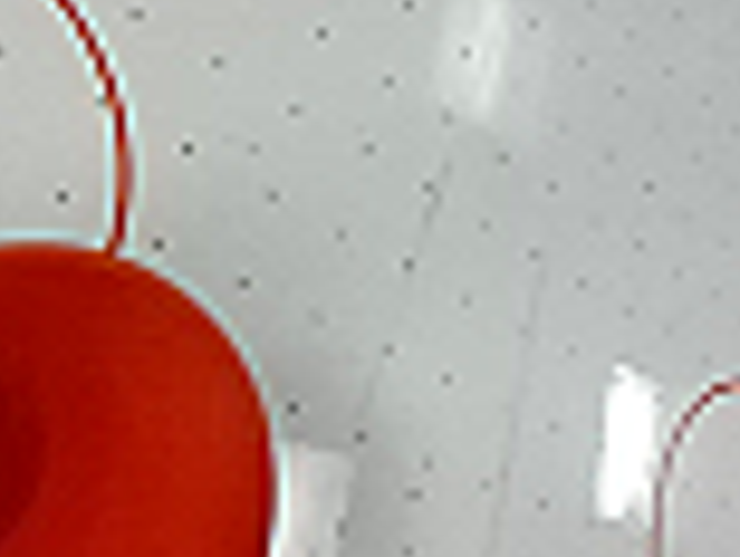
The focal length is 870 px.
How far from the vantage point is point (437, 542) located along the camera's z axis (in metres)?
0.261

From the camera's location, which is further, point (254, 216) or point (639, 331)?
point (639, 331)

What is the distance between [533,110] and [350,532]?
0.507 ft

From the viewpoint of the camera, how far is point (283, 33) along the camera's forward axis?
0.241m

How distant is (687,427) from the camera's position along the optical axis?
0.342m

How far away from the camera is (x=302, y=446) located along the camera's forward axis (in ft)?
0.774

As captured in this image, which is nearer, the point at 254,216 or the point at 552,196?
the point at 254,216

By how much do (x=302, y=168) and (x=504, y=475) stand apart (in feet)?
0.386

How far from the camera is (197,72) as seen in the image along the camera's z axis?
0.735 feet

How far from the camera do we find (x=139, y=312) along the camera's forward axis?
15.0 centimetres

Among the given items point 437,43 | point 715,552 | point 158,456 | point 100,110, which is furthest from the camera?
point 715,552

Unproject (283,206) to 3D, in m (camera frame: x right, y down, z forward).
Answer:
(-0.024, -0.020, 0.237)

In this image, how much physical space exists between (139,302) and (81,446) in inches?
1.80

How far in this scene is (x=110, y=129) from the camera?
0.208 m

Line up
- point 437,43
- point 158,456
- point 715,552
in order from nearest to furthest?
point 158,456 → point 437,43 → point 715,552

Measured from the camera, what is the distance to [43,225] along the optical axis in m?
0.196

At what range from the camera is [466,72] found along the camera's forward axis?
284 mm

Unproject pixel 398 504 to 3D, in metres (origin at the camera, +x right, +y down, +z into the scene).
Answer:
(0.008, 0.065, 0.254)

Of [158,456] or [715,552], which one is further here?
[715,552]

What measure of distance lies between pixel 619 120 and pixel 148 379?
0.758 ft

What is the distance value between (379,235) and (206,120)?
0.206 ft

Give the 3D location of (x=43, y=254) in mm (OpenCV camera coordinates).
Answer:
(-53, -4, 139)

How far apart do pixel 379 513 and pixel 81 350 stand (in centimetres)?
11.8
